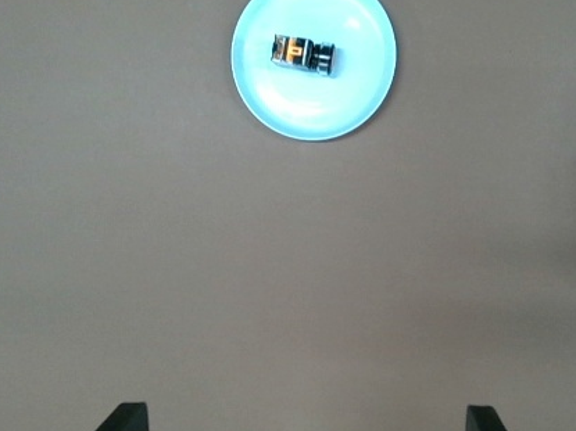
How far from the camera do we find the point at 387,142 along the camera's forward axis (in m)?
0.616

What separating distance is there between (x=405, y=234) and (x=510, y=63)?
8.90 inches

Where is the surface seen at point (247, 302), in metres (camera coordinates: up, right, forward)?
(-0.107, -0.048, 0.663)

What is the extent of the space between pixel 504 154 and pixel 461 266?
0.139 metres

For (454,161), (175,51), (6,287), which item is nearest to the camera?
(454,161)

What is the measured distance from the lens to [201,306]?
2.208 feet

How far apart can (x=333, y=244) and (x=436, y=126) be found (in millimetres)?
181

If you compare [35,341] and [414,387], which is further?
[35,341]

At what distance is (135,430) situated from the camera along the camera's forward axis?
0.145 m

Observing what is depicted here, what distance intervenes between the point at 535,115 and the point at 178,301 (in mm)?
477

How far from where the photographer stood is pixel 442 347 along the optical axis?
0.628 meters

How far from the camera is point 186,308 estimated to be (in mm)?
677

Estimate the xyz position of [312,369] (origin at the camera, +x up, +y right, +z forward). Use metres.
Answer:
(-0.190, 0.032, 0.657)

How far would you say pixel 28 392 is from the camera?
0.725 m

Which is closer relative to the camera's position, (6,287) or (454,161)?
(454,161)

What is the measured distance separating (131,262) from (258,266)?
0.160 m

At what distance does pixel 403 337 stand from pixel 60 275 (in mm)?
433

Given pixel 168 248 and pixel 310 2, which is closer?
pixel 310 2

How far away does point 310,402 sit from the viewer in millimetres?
662

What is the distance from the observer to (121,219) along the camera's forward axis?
679 mm

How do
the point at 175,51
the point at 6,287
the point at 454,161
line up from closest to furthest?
the point at 454,161, the point at 175,51, the point at 6,287

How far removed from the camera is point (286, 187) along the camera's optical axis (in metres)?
0.641

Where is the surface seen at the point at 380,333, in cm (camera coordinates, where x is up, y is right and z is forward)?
(-14.3, 11.3, 63.9)
